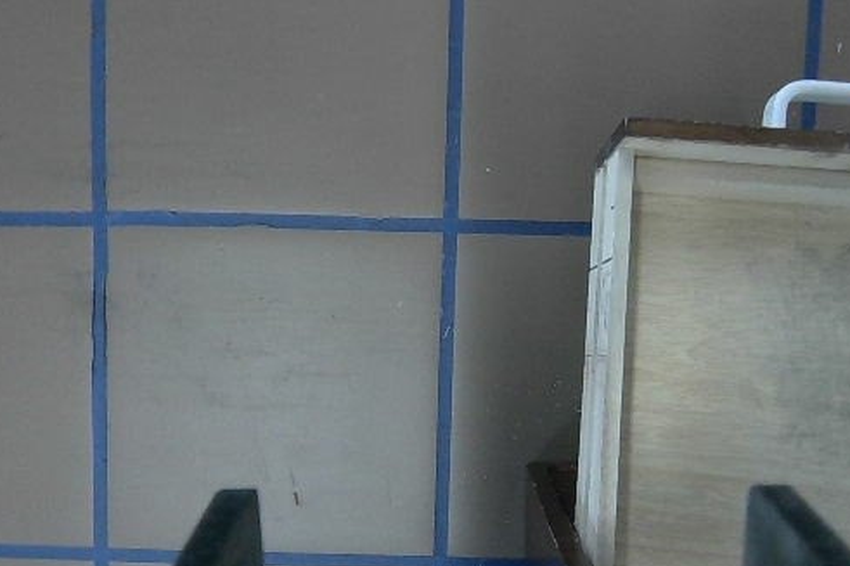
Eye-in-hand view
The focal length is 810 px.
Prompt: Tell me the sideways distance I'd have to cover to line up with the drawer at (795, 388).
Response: 17.3 centimeters to the right

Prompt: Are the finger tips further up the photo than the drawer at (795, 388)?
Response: no

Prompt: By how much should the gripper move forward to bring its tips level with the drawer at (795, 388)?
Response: roughly 27.7 centimeters

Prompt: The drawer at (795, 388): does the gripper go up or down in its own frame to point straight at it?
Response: down

